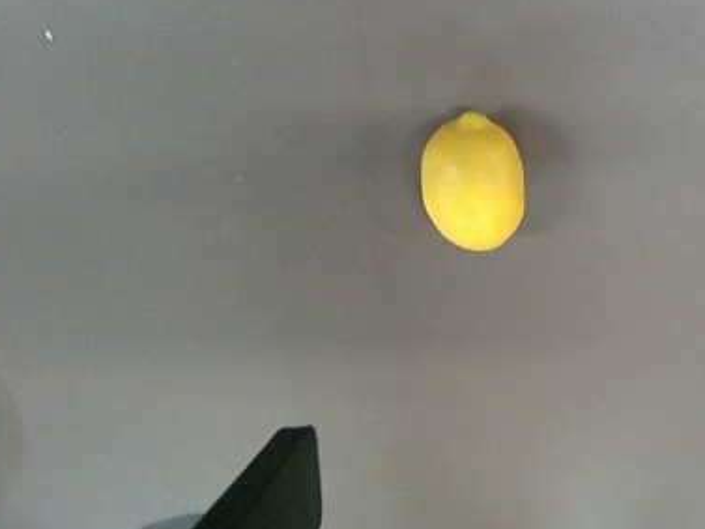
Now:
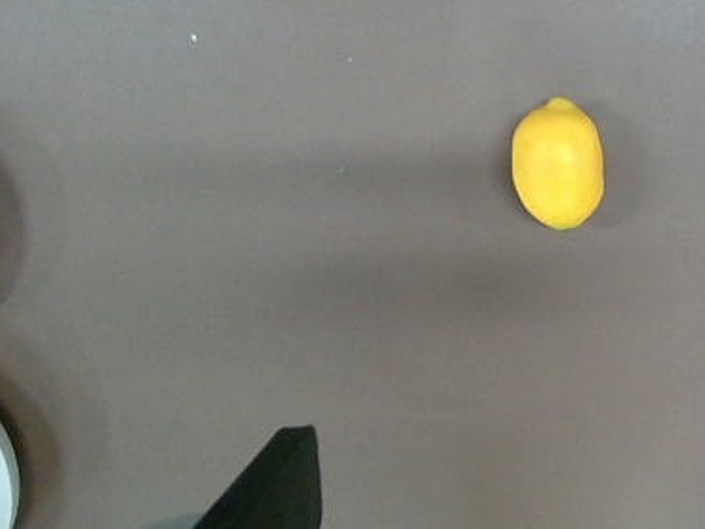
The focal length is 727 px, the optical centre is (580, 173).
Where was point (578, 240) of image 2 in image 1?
[503, 248]
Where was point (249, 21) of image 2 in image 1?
[112, 18]
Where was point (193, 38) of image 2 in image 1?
[48, 35]
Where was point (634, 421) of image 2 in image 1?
[567, 418]
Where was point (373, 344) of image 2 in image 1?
[293, 352]
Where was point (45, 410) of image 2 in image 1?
out of view
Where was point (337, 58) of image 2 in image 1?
[220, 60]
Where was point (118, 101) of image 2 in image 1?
out of view
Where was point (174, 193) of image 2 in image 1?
[56, 206]
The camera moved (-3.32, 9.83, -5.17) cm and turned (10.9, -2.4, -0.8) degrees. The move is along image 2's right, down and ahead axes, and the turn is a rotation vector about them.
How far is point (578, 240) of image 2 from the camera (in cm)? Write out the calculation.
In image 1: (503, 248)
Lens distortion: small
Without the rotation = (503, 248) rotated by (-10.9, 2.4, 0.8) degrees = (529, 391)
Parallax in y = 391 - 240 = 151 px
Pixels from centre = 391 - 173 = 218 px
Depth = (focal length * move down - pixels from centre * move ahead) / parallax = (727 * 9.83 - 218 * (-5.17)) / 151 = (7146.41 - (-1127.06)) / 151 = 8273.47 / 151 = 54.8 cm
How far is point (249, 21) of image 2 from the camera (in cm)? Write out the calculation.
In image 1: (112, 18)
Lens distortion: small
Without the rotation = (112, 18) rotated by (-10.9, 2.4, 0.8) degrees = (165, 155)
Parallax in y = 155 - 21 = 134 px
Pixels from centre = 155 - 173 = -18 px
Depth = (focal length * move down - pixels from centre * move ahead) / parallax = (727 * 9.83 - (-18) * (-5.17)) / 134 = (7146.41 - 93.06) / 134 = 7053.35 / 134 = 52.6 cm
